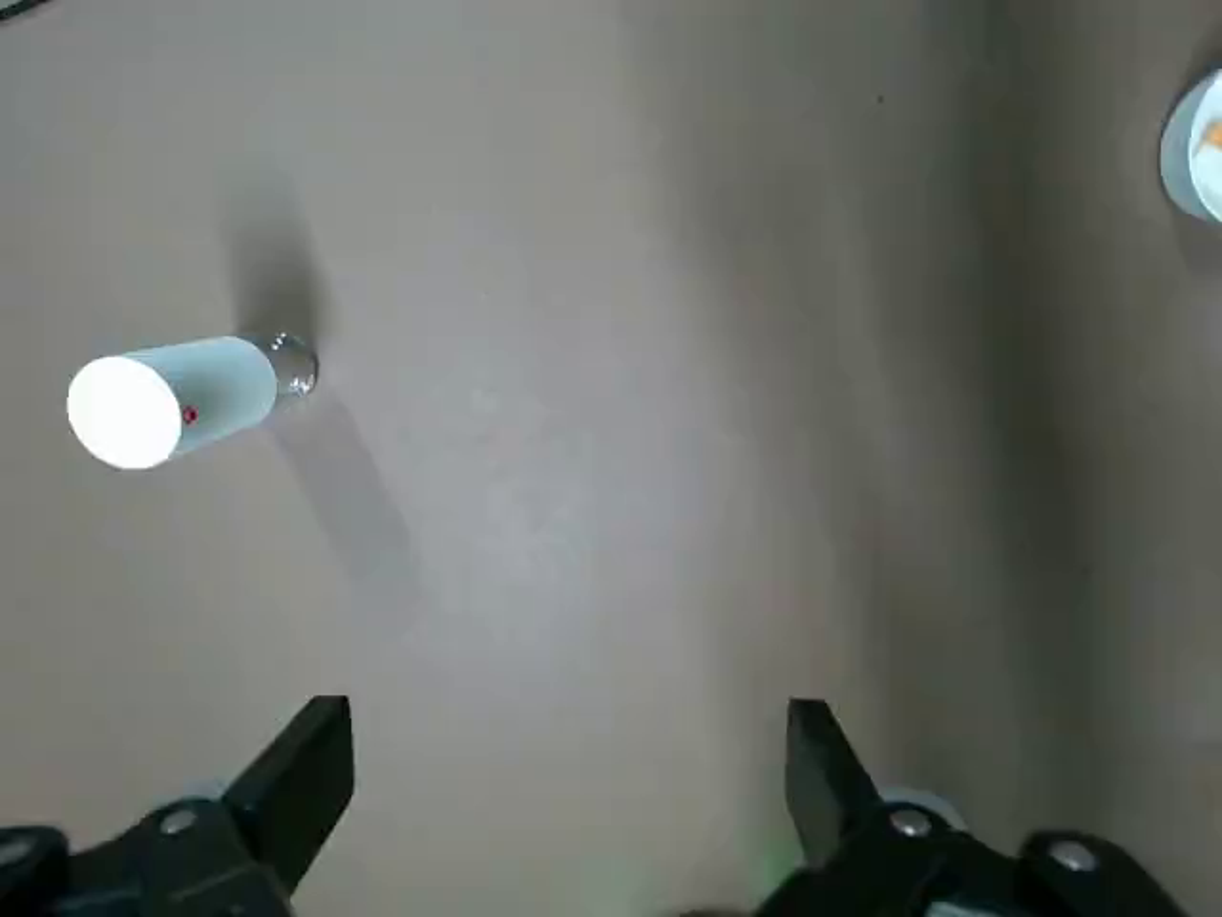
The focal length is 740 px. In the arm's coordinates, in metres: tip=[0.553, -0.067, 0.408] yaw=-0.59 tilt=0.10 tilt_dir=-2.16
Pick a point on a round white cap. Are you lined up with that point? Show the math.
Round white cap: pixel (125, 415)
Going straight down, the gripper lands at: (612, 412)
Error right in the picture ≈ -0.244 m
Error up in the picture ≈ 0.029 m
Picture right, in the arm's axes = (cos(yaw), sin(yaw)) = (cos(-0.59), sin(-0.59)) = (0.831, -0.556)
Picture up, in the arm's axes = (-sin(yaw), cos(yaw)) = (0.556, 0.831)
Move = error right × picture right + error up × picture up = -0.244 × (0.831, -0.556) + 0.029 × (0.556, 0.831) = (-0.187, 0.160) m
Target = tip + move = (0.553, -0.067) + (-0.187, 0.160) = (0.366, 0.093) m
Distance to move = √((-0.187)² + 0.160²) = 0.246 m
Lined up (within 0.02 m)? 0.246 ≥ 0.02, so no
